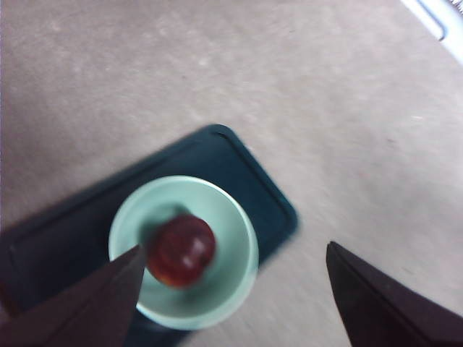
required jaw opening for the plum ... 58 mm
